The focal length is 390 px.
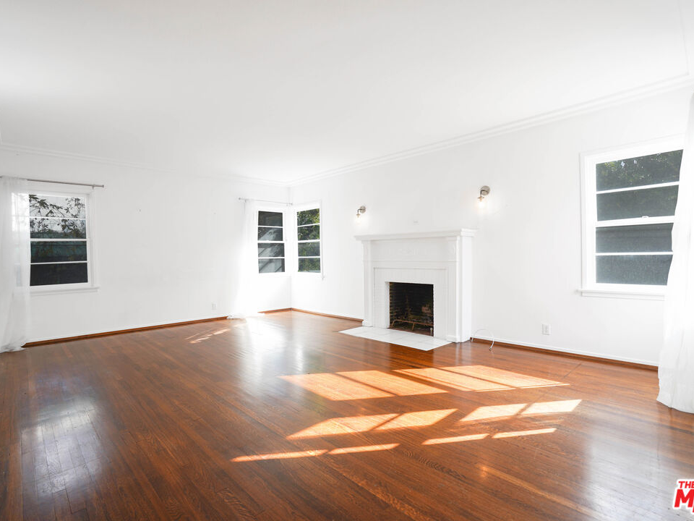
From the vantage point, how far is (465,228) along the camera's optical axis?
5080mm

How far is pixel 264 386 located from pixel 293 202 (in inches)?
205

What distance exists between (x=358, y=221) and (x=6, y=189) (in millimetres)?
4904

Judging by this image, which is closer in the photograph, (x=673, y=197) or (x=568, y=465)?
(x=568, y=465)

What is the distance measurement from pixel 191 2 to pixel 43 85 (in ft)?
6.40

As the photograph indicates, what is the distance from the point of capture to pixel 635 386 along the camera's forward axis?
330cm

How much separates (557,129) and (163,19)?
399cm

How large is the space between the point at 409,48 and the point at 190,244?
5.16m

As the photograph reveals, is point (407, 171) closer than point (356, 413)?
No

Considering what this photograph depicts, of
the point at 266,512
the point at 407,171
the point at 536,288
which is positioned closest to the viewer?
the point at 266,512

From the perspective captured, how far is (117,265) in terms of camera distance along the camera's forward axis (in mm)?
5871

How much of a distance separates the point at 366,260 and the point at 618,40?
13.1 ft

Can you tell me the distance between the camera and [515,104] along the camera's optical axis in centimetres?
401

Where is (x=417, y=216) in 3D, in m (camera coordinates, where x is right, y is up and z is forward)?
(1.05, 0.65, 5.78)

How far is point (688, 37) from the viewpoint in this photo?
2818 mm

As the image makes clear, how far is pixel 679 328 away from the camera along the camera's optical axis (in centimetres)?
289

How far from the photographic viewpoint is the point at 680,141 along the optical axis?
3627mm

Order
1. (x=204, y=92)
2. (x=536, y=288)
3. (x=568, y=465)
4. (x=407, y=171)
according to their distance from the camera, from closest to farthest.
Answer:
(x=568, y=465)
(x=204, y=92)
(x=536, y=288)
(x=407, y=171)

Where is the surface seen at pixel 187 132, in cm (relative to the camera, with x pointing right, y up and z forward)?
(-195, 155, 467)

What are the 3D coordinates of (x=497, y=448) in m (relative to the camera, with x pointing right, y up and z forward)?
(0.89, -1.12, 2.32)

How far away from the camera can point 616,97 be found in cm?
381

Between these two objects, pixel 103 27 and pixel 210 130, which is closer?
pixel 103 27

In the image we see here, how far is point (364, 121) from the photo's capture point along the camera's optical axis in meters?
4.44
